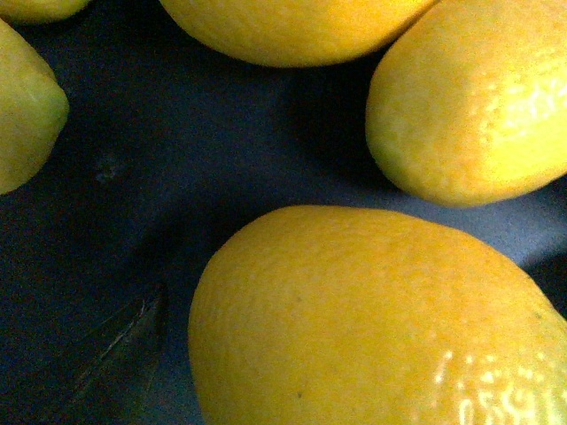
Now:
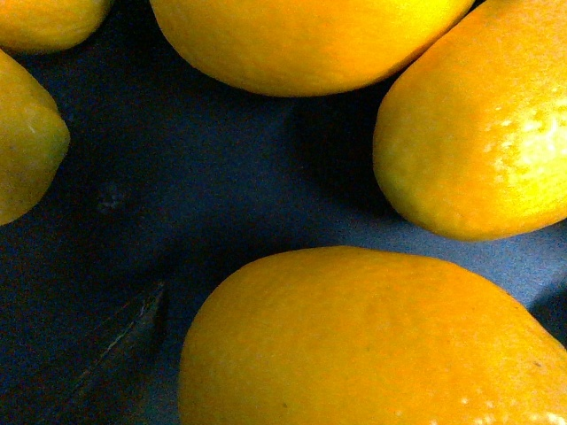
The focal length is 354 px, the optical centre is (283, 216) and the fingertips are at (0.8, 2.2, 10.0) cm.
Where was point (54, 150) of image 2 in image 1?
[54, 117]
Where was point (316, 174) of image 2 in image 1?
[311, 144]
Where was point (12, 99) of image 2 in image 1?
[11, 66]
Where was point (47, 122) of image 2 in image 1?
[46, 90]
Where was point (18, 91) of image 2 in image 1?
[16, 58]
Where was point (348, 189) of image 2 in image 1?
[341, 158]
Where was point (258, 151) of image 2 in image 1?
[255, 122]
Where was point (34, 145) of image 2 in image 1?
[34, 112]
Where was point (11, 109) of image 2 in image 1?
[10, 75]
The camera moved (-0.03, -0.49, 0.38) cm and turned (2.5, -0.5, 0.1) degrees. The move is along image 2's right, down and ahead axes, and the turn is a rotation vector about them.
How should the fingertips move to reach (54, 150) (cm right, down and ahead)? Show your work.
Same point in image 1: (54, 117)
Lens distortion: small
Corrected for the turn = (54, 117) rotated by (-2.5, 0.5, -0.1) degrees = (61, 134)
Disparity in y = 134 − 150 = -16 px
Pixels from centre = 134 − 216 = -82 px
Depth = (focal length × move down − pixels from centre × move ahead) ÷ disparity = (354 × (-0.49) − (-82) × 0.38) ÷ (-16) = (-173.46 − (-31.16)) ÷ (-16) = -142.3 ÷ (-16) = 8.9 cm
Right of the camera = (x − centre x) × depth ÷ focal length = (54 − 283) × 8.9 ÷ 354 = -5.8 cm
Down from the camera = (y − centre y) × depth ÷ focal length = (150 − 216) × 8.9 ÷ 354 = -1.7 cm
From the fingertips = (right, down, depth) − fingertips = (-5.8, -1.7, 8.9) − (0.8, 2.2, 10.0) = (-6.6, -3.9, -1.1) cm
Would the fingertips close on that exact spot? no
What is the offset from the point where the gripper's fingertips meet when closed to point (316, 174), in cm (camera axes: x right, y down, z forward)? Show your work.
Same point in image 1: (311, 144)
Lens distortion: small
Corrected for the turn = (311, 144) rotated by (-2.5, 0.5, -0.1) degrees = (314, 160)
Disparity in y = 160 − 174 = -14 px
Pixels from centre = 160 − 216 = -56 px
Depth = (focal length × move down − pixels from centre × move ahead) ÷ disparity = (354 × (-0.49) − (-56) × 0.38) ÷ (-14) = (-173.46 − (-21.28)) ÷ (-14) = -152.18 ÷ (-14) = 10.9 cm
Right of the camera = (x − centre x) × depth ÷ focal length = (316 − 283) × 10.9 ÷ 354 = 1.0 cm
Down from the camera = (y − centre y) × depth ÷ focal length = (174 − 216) × 10.9 ÷ 354 = -1.3 cm
From the fingertips = (right, down, depth) − fingertips = (1.0, -1.3, 10.9) − (0.8, 2.2, 10.0) = (0.2, -3.5, 0.9) cm
Would the fingertips close on that exact spot? no
